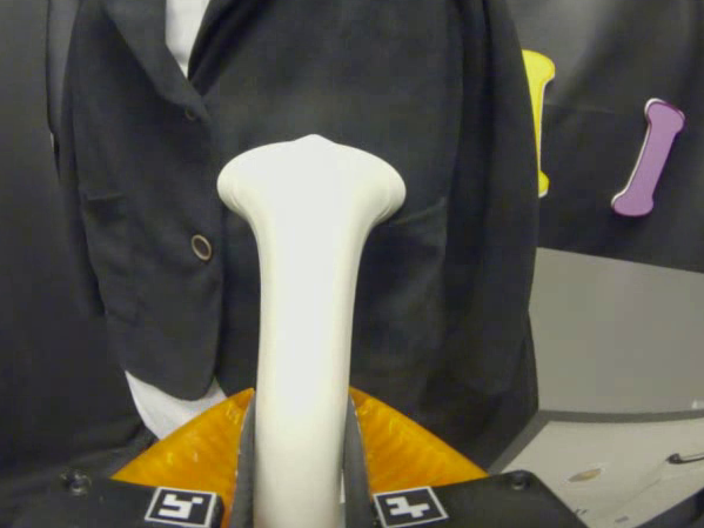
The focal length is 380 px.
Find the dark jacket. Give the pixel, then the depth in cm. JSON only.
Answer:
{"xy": [342, 107], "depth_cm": 22.9}

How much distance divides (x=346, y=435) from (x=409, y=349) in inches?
7.25

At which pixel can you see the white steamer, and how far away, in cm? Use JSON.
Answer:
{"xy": [309, 283], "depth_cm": 13.2}

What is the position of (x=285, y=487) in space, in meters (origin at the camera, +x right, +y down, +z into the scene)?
(-0.018, 0.081, 0.097)

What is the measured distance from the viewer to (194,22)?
220 mm

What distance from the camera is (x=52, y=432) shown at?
80.7cm

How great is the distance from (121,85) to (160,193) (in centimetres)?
11.9

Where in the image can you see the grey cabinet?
(659,366)

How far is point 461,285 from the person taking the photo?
11.61 inches

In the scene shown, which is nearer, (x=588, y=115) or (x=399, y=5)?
(x=399, y=5)

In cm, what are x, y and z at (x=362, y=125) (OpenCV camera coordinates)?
(0.9, -10.3, 23.2)

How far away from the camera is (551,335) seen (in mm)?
291

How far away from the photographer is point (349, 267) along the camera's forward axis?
143mm

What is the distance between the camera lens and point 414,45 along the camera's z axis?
213 millimetres

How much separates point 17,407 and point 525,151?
51.45 inches

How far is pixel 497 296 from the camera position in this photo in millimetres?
270

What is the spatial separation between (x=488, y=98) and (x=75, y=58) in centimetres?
38.3

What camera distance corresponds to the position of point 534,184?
8.91 inches

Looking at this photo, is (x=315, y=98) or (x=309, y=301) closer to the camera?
(x=309, y=301)

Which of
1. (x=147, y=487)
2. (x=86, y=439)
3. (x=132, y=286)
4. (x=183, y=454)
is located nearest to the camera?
(x=147, y=487)
